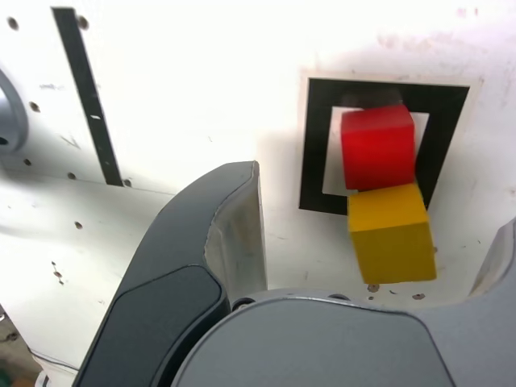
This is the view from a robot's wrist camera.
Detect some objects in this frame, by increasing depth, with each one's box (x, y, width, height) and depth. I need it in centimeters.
- yellow cube: [347, 184, 89, 100], 16.5 cm
- red cube: [341, 105, 74, 85], 17.9 cm

